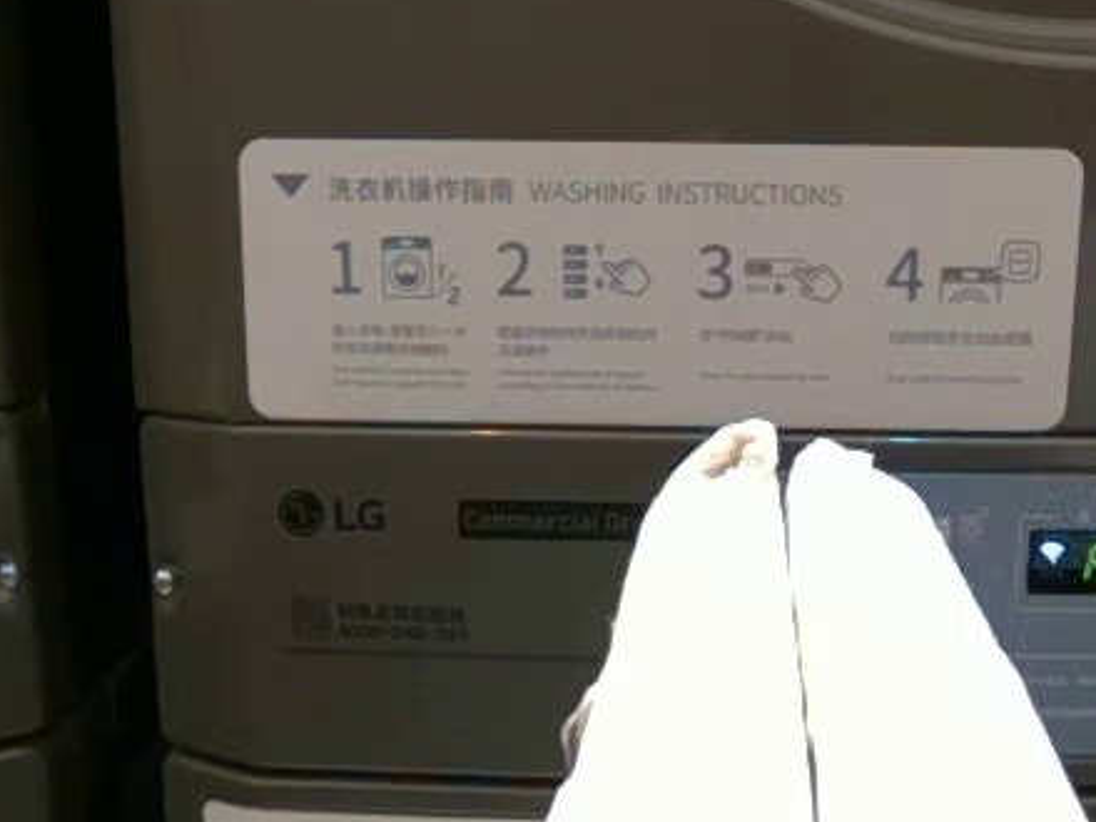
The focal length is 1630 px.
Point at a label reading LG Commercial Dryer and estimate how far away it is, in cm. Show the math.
Pixel: (491, 280)
Edges: (246, 278), (1075, 290)
Apparent size = sqrt((1075 - 246)^2 + (290 - 278)^2) = 829 px
True size: about 28.6 cm
Depth = focal length * true size / apparent size = 1630 * 28.6 / 829 = 56.2 cm
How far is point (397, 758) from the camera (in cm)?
60.8
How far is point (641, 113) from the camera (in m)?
0.55
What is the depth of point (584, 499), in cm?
57.9
